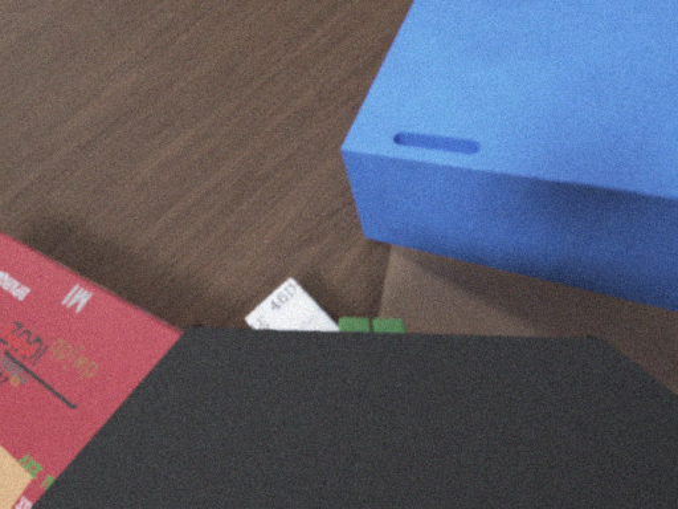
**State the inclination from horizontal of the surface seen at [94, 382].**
around 0°

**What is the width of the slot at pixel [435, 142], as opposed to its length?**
around 0.6 centimetres

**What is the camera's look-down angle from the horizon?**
around 59°

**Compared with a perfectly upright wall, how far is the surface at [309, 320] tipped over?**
around 90°

